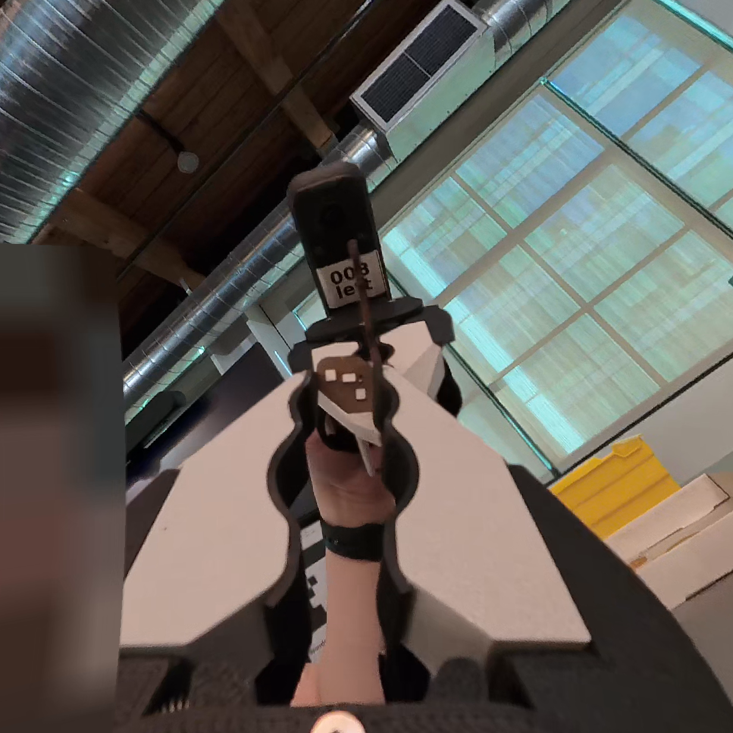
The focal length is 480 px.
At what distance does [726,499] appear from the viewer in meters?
0.51

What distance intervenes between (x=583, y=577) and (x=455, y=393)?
0.615 feet

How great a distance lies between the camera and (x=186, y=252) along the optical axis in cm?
342.9

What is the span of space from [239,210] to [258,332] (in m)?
0.90

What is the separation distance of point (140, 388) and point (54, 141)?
1673mm

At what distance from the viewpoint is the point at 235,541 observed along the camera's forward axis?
7.5cm

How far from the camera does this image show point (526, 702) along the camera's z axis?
5.5 cm

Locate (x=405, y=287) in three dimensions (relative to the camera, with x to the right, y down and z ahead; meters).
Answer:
(0.251, -0.530, 3.451)

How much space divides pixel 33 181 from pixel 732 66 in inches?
145.09

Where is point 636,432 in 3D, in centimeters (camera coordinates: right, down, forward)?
(149.3, 38.9, 272.8)

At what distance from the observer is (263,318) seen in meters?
3.55

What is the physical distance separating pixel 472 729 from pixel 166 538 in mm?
53

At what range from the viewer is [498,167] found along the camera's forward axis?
11.146 ft

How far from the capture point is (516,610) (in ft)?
0.21

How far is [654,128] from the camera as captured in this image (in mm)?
3113

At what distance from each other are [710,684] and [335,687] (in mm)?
369

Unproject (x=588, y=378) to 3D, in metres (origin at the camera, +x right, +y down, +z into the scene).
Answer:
(1.299, 0.092, 2.923)

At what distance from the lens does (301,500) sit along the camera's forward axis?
64.47 inches
